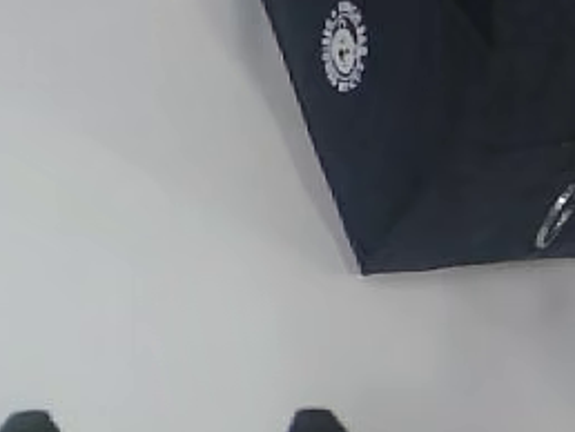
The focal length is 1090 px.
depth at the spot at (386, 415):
15.5 inches
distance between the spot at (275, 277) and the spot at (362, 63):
3.4 inches
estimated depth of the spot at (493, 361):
16.3 inches
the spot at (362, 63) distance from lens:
15.8 inches
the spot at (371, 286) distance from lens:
16.8 inches
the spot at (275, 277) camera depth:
16.6 inches
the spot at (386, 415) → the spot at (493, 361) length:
1.9 inches
